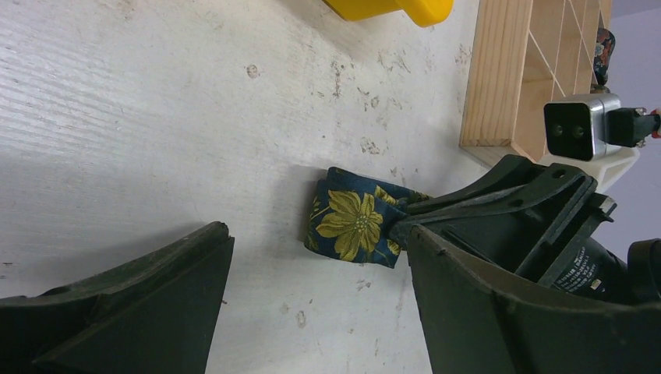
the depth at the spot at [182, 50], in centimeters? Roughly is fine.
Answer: 15
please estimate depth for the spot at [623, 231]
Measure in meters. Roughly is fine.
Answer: 0.65
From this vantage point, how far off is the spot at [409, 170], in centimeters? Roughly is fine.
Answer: 28
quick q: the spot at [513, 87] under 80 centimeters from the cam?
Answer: yes
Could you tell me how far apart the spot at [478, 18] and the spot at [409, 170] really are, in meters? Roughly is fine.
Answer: 0.20
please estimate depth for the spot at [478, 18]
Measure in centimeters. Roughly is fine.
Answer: 35
